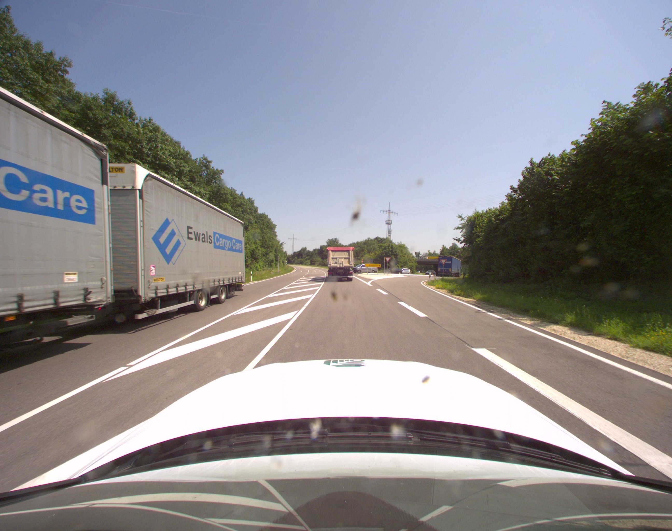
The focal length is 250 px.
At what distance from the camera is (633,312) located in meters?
6.35

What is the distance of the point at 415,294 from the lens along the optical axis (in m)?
13.3

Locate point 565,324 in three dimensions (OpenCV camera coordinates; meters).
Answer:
(5.83, 1.54, 6.53)

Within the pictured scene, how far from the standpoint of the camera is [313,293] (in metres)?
14.1

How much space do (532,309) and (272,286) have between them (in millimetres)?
15807

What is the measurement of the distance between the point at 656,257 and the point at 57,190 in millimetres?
15983

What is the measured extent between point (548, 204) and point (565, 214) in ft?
4.69

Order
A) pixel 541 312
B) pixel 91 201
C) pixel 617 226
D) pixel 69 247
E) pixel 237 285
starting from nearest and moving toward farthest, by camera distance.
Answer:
pixel 69 247, pixel 91 201, pixel 541 312, pixel 617 226, pixel 237 285

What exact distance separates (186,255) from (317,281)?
1768 centimetres

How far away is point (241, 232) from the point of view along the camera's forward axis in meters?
13.2

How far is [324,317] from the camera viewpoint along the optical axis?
747 centimetres

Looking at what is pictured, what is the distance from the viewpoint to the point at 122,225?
5.48m

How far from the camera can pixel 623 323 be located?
5.76 meters

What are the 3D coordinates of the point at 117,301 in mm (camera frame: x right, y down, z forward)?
(-4716, 786, 5317)

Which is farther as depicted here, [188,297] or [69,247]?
[188,297]

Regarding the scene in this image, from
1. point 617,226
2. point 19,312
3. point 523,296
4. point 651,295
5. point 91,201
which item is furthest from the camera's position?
point 523,296

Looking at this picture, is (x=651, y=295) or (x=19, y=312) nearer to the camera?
(x=19, y=312)

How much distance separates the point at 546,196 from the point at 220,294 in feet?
54.3

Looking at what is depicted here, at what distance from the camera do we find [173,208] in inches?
287

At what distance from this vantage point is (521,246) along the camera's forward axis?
16875 millimetres

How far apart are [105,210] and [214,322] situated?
11.3ft

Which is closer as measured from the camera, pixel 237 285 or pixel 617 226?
pixel 617 226

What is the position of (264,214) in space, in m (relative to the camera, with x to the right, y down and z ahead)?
(-21.43, -13.88, 71.00)
